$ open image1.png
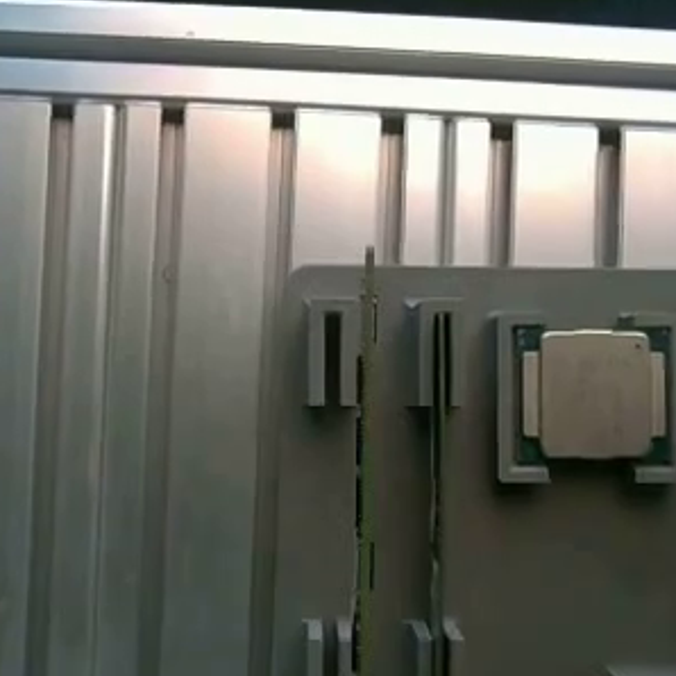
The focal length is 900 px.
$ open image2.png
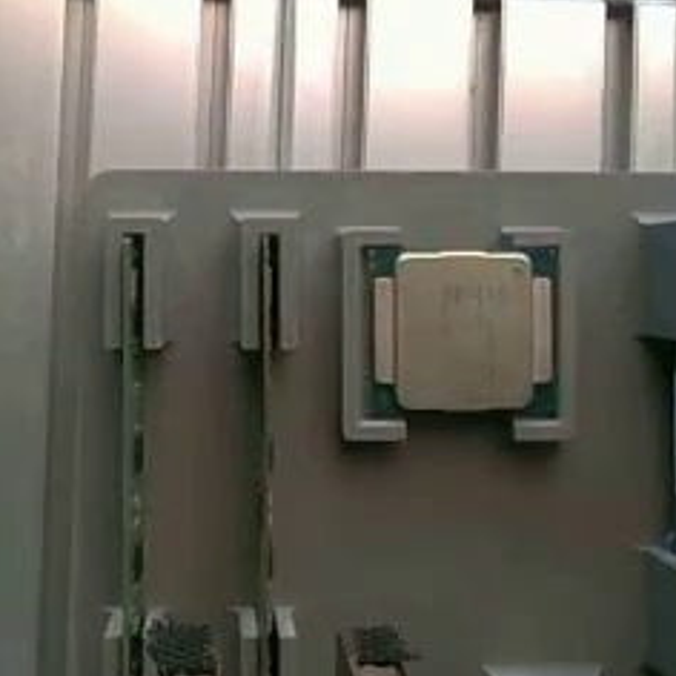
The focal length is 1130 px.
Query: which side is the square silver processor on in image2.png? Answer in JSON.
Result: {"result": "right"}
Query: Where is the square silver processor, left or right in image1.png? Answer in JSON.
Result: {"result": "right"}
